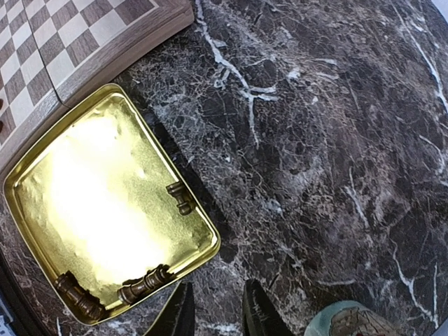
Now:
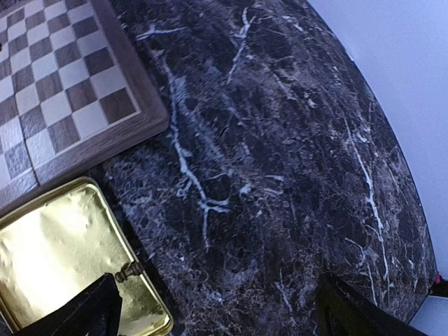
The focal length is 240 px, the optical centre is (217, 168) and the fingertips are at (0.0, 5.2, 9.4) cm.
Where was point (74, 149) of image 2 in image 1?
[93, 57]
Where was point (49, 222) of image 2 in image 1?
[77, 143]
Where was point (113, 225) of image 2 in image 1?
[145, 131]
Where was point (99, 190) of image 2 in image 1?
[126, 96]
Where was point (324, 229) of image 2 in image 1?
[394, 123]
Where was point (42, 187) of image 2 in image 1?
[64, 104]
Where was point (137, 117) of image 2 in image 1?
[156, 11]
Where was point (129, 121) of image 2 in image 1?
[148, 16]
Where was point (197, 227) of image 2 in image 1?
[243, 120]
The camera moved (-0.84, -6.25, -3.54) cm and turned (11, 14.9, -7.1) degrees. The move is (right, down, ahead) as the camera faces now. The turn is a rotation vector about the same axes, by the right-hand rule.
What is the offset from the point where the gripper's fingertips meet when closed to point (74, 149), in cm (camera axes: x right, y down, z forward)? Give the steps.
In image 1: (93, 57)
Lens distortion: too large to triangulate
Depth by eye ~ 19.5 cm
Right of the camera ~ -13.2 cm
Down from the camera ~ -1.8 cm
Offset = (right, down, depth) - fingertips = (-13.2, -1.8, 19.5) - (0.0, 5.2, 9.4) = (-13.2, -7.0, 10.1) cm
Between the fingers? no
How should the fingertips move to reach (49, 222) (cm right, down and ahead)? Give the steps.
In image 1: (77, 143)
Lens distortion: too large to triangulate
Depth by eye ~ 19.5 cm
Right of the camera ~ -16.8 cm
Down from the camera ~ 5.4 cm
Offset = (right, down, depth) - fingertips = (-16.8, 5.4, 19.5) - (0.0, 5.2, 9.4) = (-16.8, 0.2, 10.1) cm
Between the fingers? no
